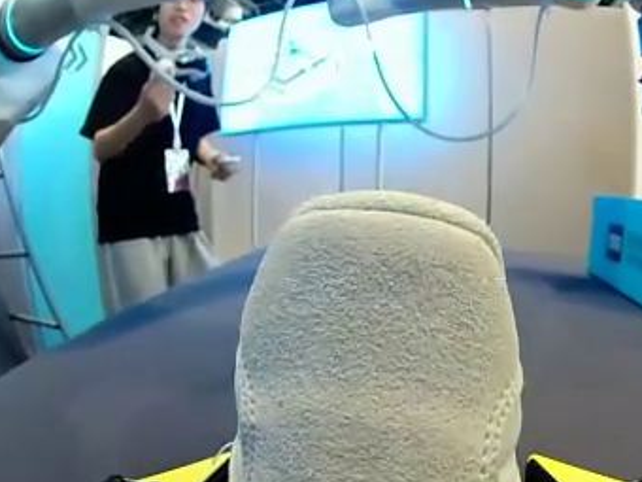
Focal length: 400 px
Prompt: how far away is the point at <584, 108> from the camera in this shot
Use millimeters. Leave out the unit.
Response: 1401

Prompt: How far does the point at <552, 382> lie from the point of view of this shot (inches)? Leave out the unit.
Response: 8.9

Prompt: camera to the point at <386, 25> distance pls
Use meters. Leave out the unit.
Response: 1.564

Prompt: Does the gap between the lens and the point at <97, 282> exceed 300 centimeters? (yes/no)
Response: No

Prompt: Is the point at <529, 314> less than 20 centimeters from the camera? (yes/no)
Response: No

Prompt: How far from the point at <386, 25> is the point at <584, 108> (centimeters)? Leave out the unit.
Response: 93.0

